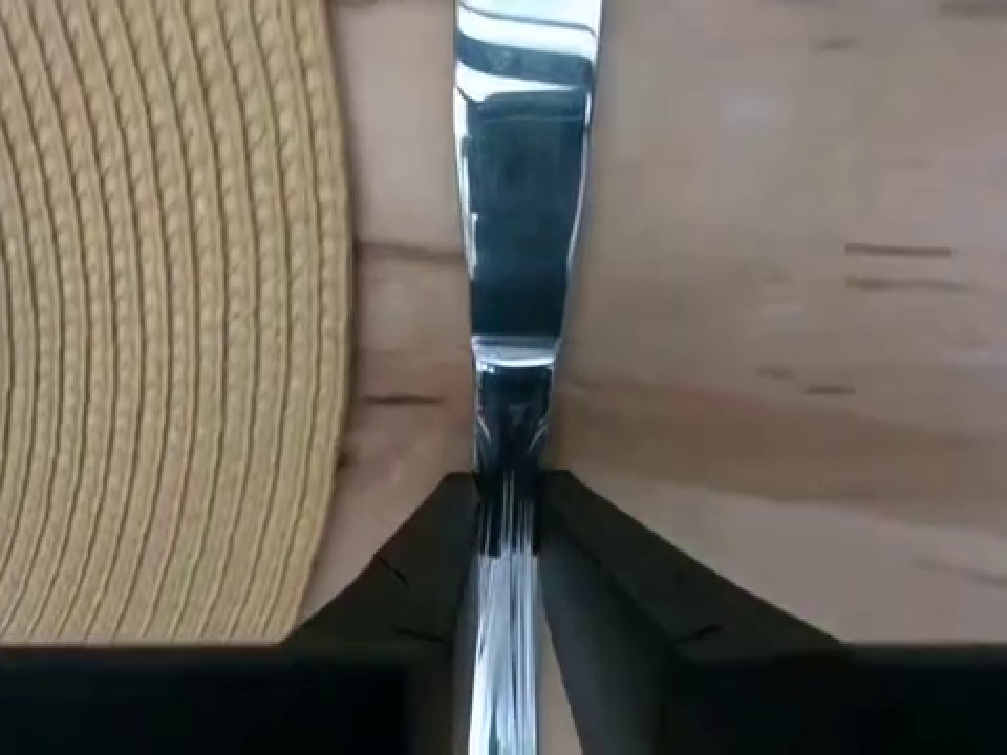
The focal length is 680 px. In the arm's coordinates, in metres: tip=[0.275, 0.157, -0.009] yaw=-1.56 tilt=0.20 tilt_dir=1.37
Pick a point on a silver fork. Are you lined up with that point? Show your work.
Silver fork: at (527, 40)
Spot straight below the gripper: (507, 497)
Gap right in the picture ~ 0.001 m
Gap up in the picture ~ 0.066 m
Picture right, in the arm's axes = (cos(yaw), sin(yaw)) = (cos(-1.56), sin(-1.56)) = (0.011, -1.000)
Picture up, in the arm's axes = (-sin(yaw), cos(yaw)) = (1.000, 0.011)
Move = gap right * picture right + gap up * picture up = 0.001 * (0.011, -1.000) + 0.066 * (1.000, 0.011) = (0.066, 0.000) m
Target = tip + move = (0.275, 0.157) + (0.066, 0.000) = (0.341, 0.157) m
Length of the move = sqrt(0.066**2 + 0.000**2) = 0.066 m
Lined up (within 0.02 m)? 0.066 >= 0.02, so no
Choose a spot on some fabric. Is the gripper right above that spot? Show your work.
Fabric: at (55, 196)
Spot straight below the gripper: (507, 497)
Gap right in the picture ~ -0.068 m
Gap up in the picture ~ 0.047 m
Picture right, in the arm's axes = (cos(yaw), sin(yaw)) = (cos(-1.56), sin(-1.56)) = (0.011, -1.000)
Picture up, in the arm's axes = (-sin(yaw), cos(yaw)) = (1.000, 0.011)
Move = gap right * picture right + gap up * picture up = -0.068 * (0.011, -1.000) + 0.047 * (1.000, 0.011) = (0.046, 0.069) m
Target = tip + move = (0.275, 0.157) + (0.046, 0.069) = (0.321, 0.226) m
Length of the move = sqrt(0.046**2 + 0.069**2) = 0.083 m
Lined up (within 0.02 m)? 0.083 >= 0.02, so no
